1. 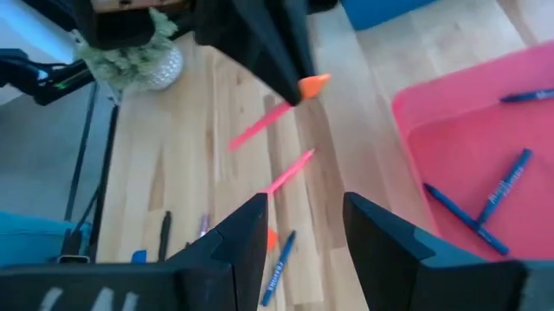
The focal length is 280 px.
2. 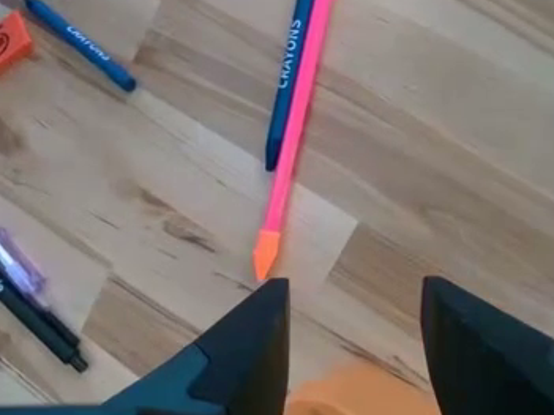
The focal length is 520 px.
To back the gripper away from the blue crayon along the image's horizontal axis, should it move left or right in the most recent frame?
right

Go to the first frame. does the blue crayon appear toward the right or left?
right

